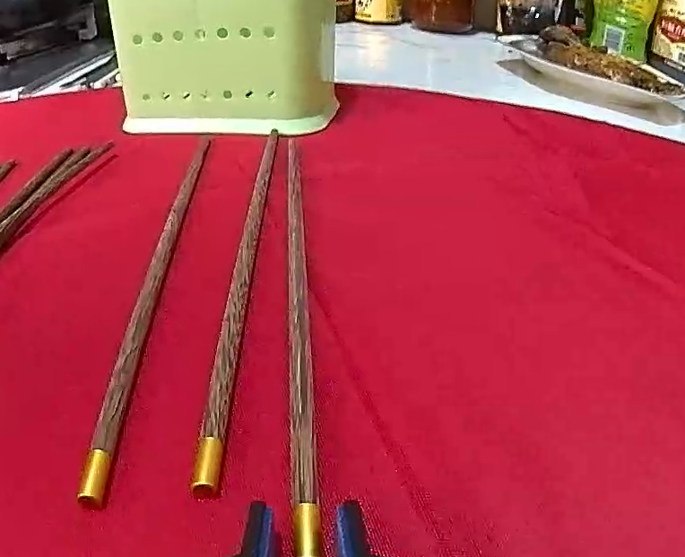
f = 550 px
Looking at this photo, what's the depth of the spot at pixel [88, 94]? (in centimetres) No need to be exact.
Depth: 44 cm.
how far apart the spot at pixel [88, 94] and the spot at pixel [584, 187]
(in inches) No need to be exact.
approx 16 in
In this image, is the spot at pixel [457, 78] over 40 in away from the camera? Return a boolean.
false
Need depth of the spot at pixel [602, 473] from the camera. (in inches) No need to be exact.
I'd estimate 6 in.
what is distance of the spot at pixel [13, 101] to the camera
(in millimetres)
Around 460 mm.
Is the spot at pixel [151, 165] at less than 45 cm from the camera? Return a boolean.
true
